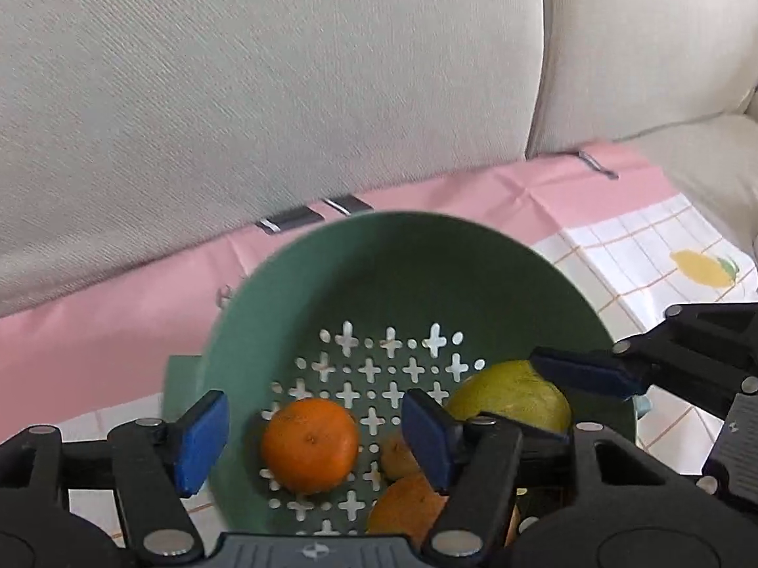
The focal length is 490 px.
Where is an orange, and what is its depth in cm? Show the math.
Position in the image: (311, 445)
Opposite edges: (271, 473), (353, 418)
Apparent span = sqrt((353 - 271)**2 + (473 - 418)**2) = 99 px
True span ~ 4.8 cm
Distance = focal length * true span / apparent span = 490 * 4.8 / 99 = 23.8 cm
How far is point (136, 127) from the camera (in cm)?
28.9
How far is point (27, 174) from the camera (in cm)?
27.1
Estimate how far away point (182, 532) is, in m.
0.06
